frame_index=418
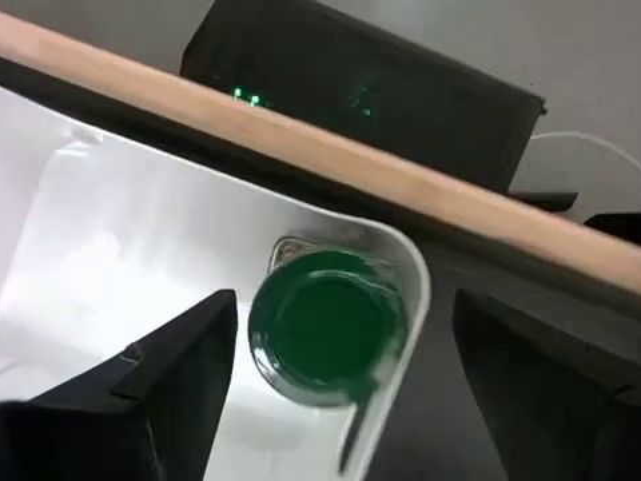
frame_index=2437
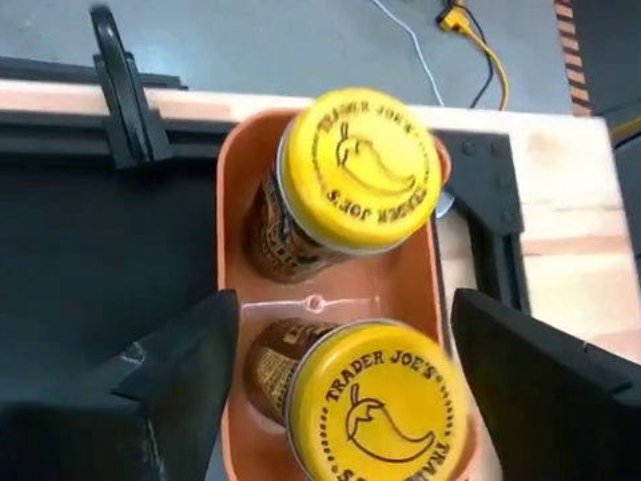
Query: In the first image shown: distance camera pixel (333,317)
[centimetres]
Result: 12.0 cm.
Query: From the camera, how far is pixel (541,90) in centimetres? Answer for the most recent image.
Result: 145.0 cm.
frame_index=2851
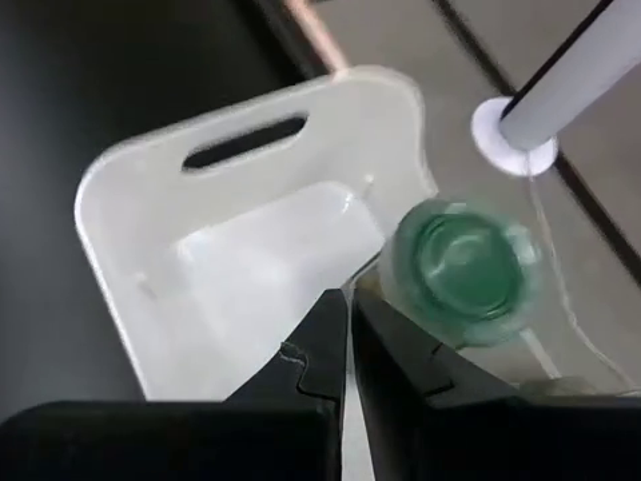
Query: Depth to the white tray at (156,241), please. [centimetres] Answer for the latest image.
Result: 20.2 cm.
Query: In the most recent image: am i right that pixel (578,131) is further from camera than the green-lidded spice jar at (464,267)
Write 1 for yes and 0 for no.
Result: 1
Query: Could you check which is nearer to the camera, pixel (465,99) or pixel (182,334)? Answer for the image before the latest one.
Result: Pixel (182,334).
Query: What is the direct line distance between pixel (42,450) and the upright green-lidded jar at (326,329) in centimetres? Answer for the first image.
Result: 8.5 cm.
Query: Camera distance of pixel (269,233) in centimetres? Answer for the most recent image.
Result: 23.0 cm.
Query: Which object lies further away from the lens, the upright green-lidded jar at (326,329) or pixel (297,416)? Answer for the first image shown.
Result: Pixel (297,416).
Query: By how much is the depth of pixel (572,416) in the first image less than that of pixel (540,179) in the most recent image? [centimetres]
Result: 131.5 cm.
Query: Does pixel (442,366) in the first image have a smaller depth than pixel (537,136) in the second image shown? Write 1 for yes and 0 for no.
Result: 1
